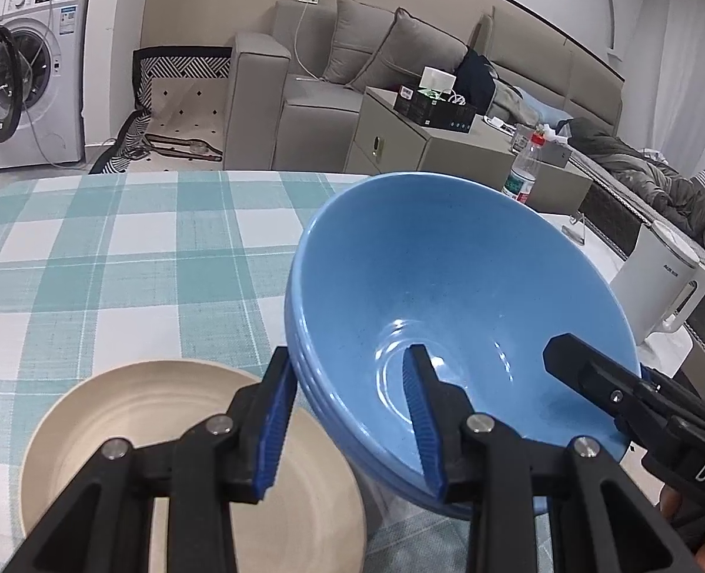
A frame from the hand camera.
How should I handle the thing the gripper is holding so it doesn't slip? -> Keep a firm, steady grip on its rim and lower it gently before letting go.
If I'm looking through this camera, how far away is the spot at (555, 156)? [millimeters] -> approx. 895 millimeters
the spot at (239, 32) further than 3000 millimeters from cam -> no
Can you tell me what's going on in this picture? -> A black gripper holds a tilted blue bowl by its rim over a table with a checked cloth and a beige plate, with home furniture behind.
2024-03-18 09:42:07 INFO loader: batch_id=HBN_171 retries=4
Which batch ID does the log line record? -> HBN_171
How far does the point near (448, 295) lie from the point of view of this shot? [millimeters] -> approx. 211 millimeters
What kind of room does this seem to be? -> A lived-in home with a sofa and bed
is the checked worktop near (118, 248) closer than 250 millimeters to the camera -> no
